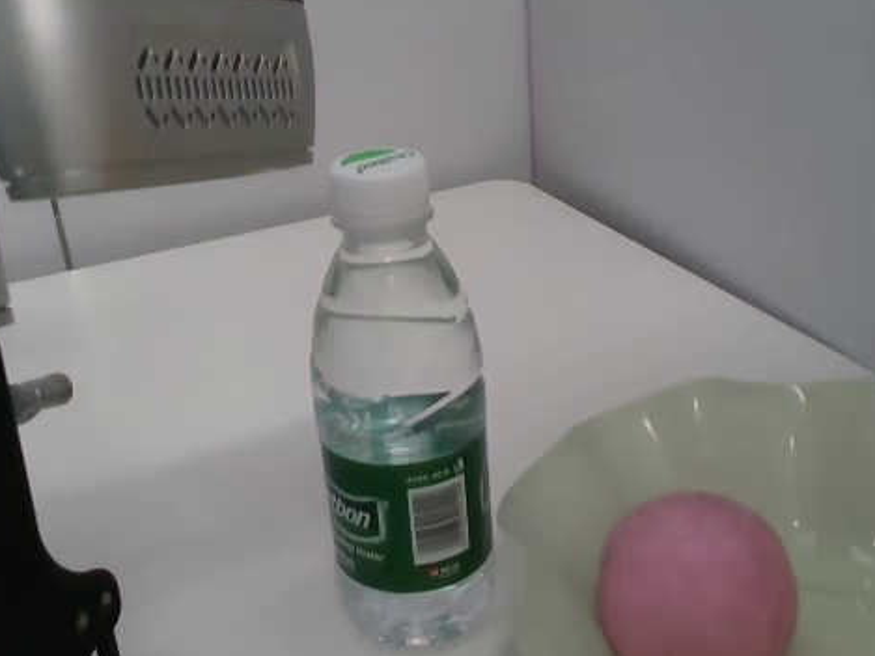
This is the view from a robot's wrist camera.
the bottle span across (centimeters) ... 5.8
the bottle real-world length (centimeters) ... 18.3
